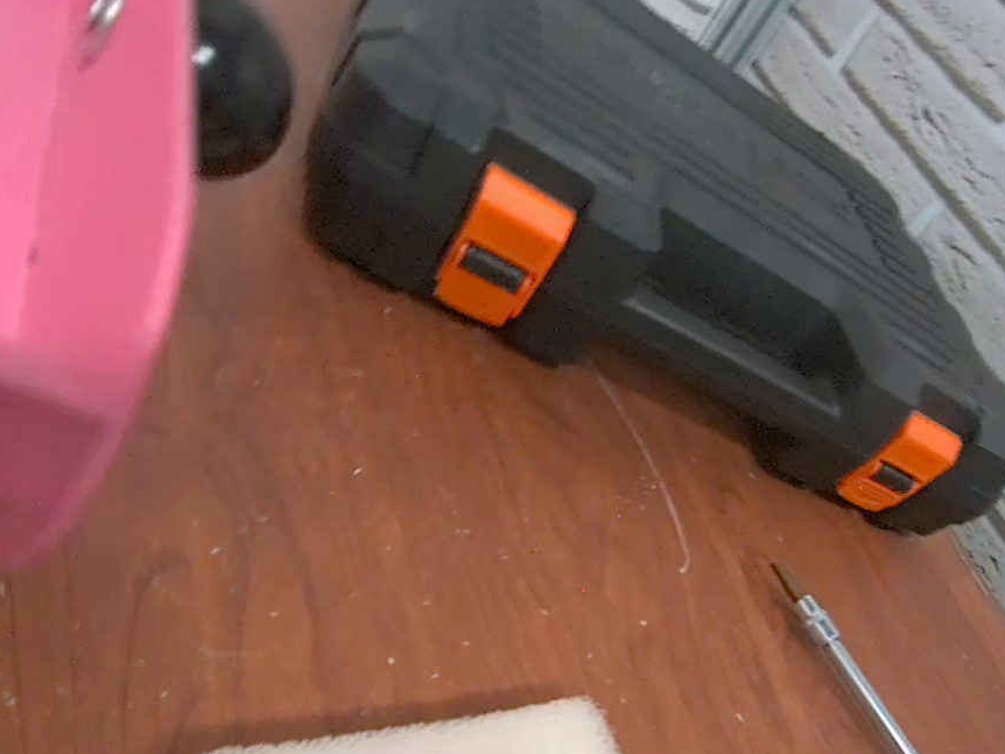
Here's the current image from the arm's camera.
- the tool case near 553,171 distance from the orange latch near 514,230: 1.0 inches.
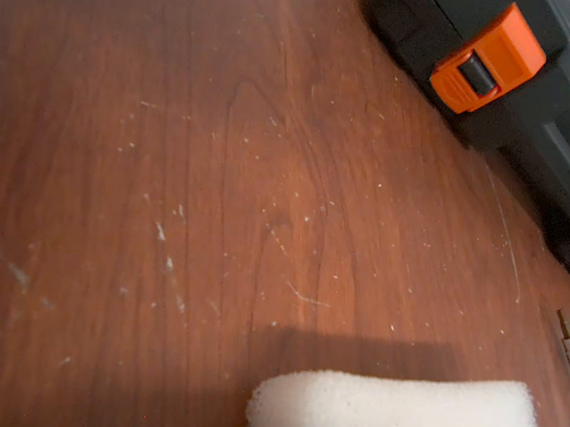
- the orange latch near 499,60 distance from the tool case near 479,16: 1.0 inches.
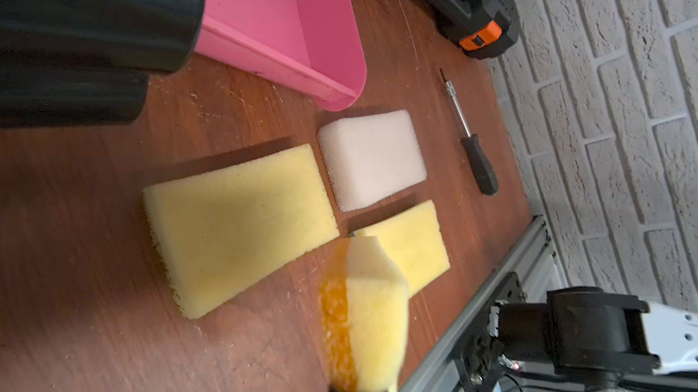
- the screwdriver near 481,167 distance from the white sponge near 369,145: 9.7 inches.
